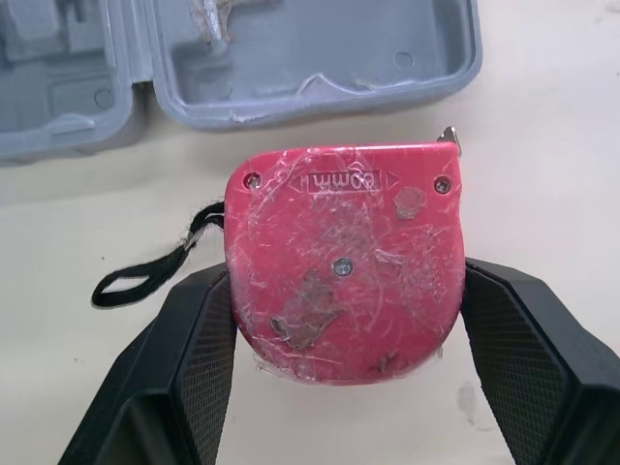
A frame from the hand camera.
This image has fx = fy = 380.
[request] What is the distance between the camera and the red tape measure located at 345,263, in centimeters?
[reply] I'd say 9.0 cm.
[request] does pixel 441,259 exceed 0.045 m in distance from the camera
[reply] yes
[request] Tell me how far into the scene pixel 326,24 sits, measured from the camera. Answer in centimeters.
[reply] Somewhere near 15.3 cm.
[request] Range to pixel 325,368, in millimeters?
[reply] That's 91 mm.
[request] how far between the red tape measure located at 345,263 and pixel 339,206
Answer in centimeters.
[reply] They're about 1.3 cm apart.
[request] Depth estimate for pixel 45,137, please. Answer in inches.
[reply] Depth: 5.3 in.
